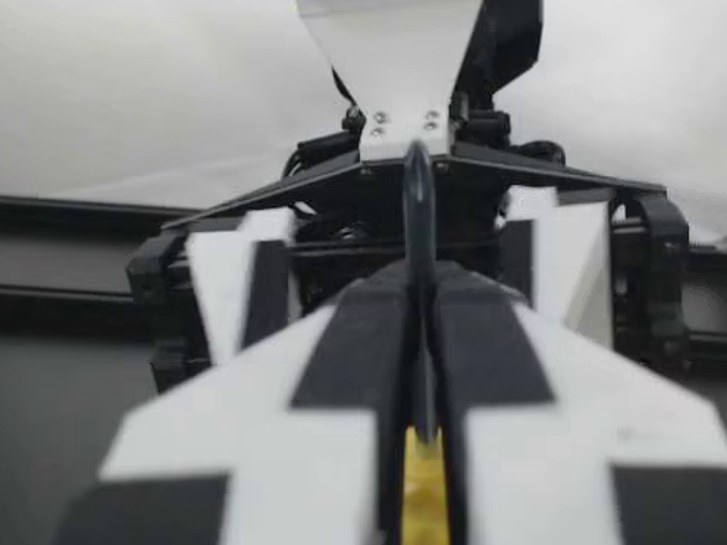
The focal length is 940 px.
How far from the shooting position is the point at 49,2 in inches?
32.27

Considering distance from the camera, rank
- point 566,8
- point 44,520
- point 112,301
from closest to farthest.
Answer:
point 44,520 → point 112,301 → point 566,8

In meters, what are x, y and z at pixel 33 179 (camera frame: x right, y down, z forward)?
(-0.303, -0.086, 0.884)

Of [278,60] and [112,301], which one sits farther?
[278,60]

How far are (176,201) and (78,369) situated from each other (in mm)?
331

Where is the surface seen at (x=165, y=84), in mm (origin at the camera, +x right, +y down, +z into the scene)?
(-183, -175, 880)

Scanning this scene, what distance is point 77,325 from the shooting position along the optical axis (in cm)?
66.9

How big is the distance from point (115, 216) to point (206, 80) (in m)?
0.161

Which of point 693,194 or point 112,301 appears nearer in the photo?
point 112,301

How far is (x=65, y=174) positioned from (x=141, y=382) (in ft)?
1.157

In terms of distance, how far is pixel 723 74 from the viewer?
779mm

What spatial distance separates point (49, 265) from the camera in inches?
29.78

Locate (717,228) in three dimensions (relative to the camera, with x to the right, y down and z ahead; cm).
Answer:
(32.3, -4.0, 83.4)

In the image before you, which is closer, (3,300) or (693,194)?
(3,300)

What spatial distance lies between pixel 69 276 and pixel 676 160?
52.7cm

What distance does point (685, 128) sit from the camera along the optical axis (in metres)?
0.815

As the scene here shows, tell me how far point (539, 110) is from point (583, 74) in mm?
57

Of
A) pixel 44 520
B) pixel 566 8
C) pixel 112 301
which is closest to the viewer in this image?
pixel 44 520

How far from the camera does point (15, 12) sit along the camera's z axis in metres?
0.815

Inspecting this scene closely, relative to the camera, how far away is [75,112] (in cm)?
86.9

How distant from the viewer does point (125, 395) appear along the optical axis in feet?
1.949

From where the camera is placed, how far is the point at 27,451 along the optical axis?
53.9cm

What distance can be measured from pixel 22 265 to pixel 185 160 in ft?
0.709
